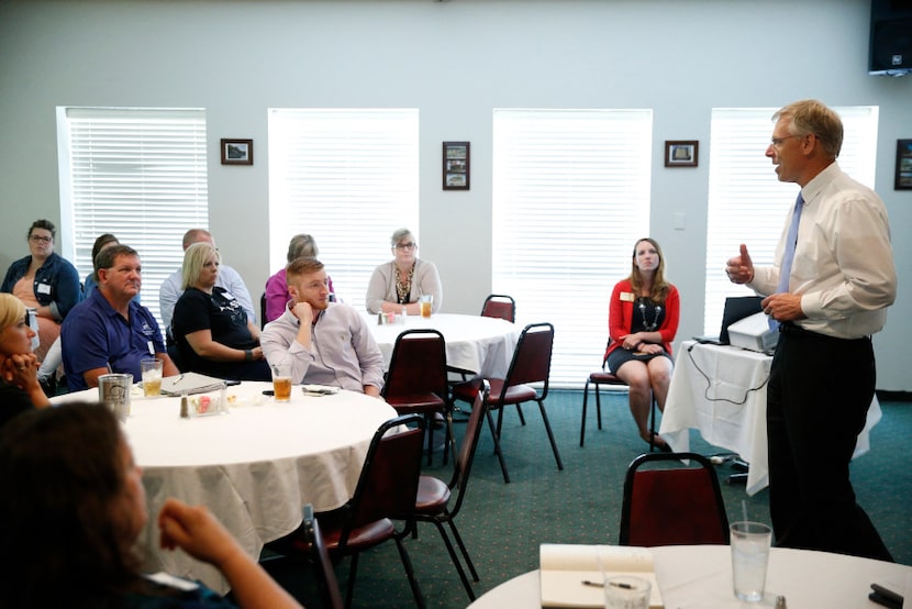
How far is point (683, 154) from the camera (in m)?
6.48
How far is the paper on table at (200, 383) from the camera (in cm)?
303.1
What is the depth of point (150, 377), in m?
2.94
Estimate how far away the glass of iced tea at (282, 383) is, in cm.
294.5
